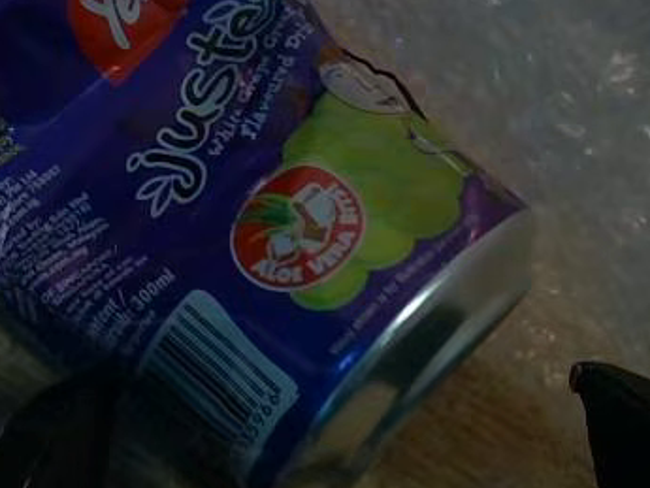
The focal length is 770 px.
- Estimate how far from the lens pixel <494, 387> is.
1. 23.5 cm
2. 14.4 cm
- 2
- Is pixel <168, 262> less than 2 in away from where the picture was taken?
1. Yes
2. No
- 2
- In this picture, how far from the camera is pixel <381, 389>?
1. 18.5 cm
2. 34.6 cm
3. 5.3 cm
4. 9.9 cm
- 4
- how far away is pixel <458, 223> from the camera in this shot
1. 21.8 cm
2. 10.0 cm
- 2
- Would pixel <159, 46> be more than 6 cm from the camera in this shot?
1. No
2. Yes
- 2
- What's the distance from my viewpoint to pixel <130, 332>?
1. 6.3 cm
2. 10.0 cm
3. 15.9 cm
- 2
